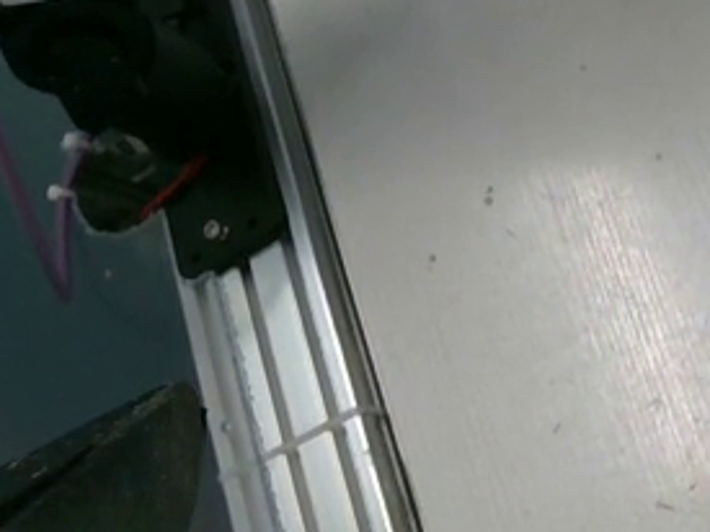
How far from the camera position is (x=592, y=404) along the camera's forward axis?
424 mm

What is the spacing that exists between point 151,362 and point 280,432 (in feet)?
0.336

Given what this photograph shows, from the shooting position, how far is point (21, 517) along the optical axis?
0.102 meters

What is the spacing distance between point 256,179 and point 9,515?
45.5 centimetres

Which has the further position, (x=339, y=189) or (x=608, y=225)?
(x=339, y=189)

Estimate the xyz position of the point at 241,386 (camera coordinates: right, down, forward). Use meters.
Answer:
(-0.057, 0.062, 0.538)

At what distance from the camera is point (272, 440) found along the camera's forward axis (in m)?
0.518

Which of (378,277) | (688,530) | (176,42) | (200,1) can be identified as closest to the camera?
(688,530)

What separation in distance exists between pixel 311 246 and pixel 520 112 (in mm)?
128

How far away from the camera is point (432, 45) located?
515mm

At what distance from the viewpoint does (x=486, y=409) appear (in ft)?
1.487

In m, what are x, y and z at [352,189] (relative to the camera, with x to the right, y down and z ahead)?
(0.000, -0.039, 0.526)

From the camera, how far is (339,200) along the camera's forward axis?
20.84 inches

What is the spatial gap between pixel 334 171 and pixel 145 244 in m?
0.132

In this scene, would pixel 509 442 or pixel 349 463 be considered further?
pixel 349 463

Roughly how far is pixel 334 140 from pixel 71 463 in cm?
43.5

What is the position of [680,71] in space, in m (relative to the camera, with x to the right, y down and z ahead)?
(0.142, -0.086, 0.432)

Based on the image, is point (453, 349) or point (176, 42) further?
point (176, 42)

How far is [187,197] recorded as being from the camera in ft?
1.888

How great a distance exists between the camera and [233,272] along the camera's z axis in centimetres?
55.6

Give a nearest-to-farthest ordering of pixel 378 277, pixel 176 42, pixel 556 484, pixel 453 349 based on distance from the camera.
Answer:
1. pixel 556 484
2. pixel 453 349
3. pixel 378 277
4. pixel 176 42

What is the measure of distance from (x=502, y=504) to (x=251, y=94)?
0.264 m

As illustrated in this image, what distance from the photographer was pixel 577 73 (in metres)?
0.462
